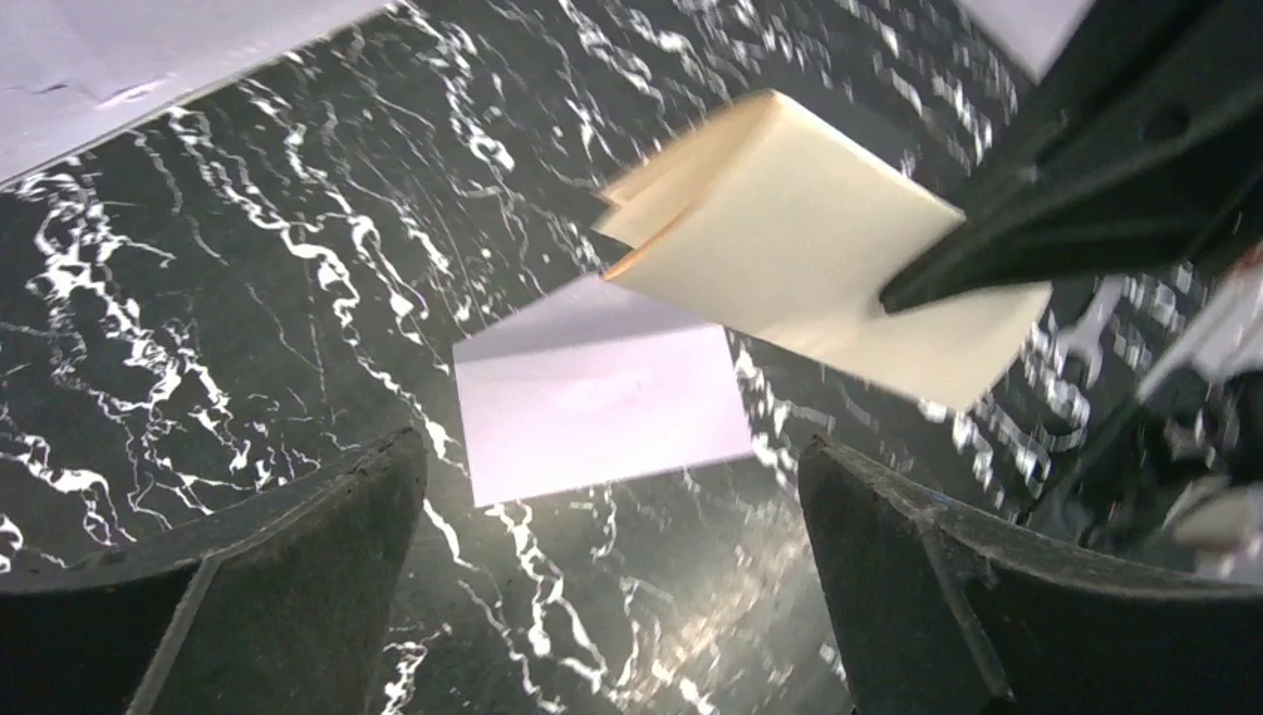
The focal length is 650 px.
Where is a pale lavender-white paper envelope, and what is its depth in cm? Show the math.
Position in the image: (597, 391)
Edge pixels: (460, 405), (730, 354)
Apparent span = √((730 - 460)² + (405 - 354)²) = 275 px
Physical span ≈ 22.0 cm
Distance = focal length · physical span / apparent span = 650 · 22.0 / 275 = 52.0 cm
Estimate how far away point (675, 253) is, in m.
0.161
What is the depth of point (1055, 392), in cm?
57.3
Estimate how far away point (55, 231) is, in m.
0.481
